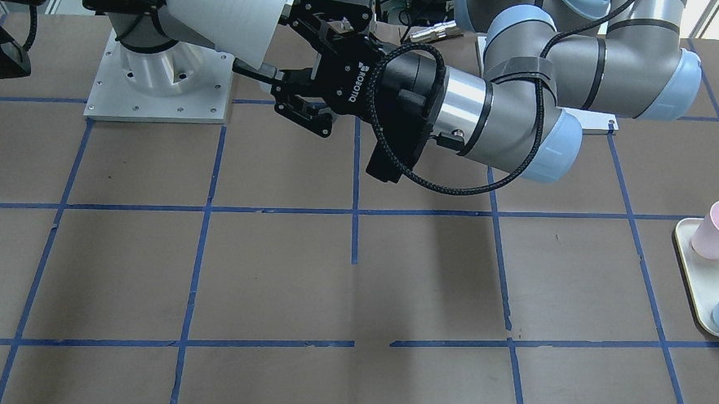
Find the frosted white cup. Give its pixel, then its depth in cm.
(236, 11), 44.8 cm
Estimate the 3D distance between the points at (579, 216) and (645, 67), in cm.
43.0
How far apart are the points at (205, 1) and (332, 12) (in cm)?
10.1
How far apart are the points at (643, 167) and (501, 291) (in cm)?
38.5
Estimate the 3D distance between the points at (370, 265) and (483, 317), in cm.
19.6
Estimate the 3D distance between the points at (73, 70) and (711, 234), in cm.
118.8
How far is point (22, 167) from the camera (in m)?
0.982
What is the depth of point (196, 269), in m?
0.903
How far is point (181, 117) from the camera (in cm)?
104.1
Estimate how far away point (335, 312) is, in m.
0.872
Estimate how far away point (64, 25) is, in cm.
116.2
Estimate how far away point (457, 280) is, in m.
0.911
